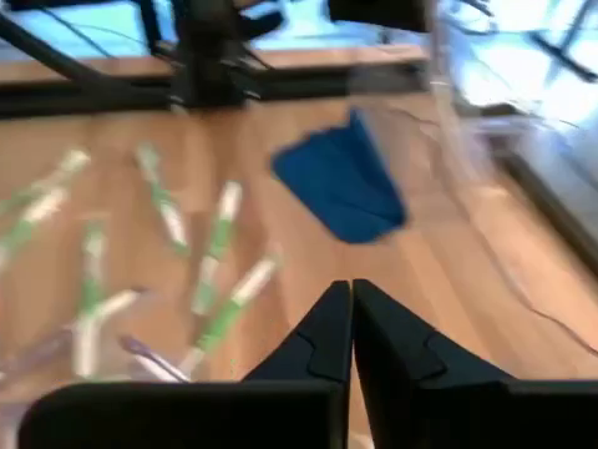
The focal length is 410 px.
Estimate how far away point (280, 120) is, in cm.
58.3
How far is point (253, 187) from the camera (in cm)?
47.8
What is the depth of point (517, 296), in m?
0.391
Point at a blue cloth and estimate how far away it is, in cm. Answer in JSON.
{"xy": [328, 167], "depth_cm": 50.7}
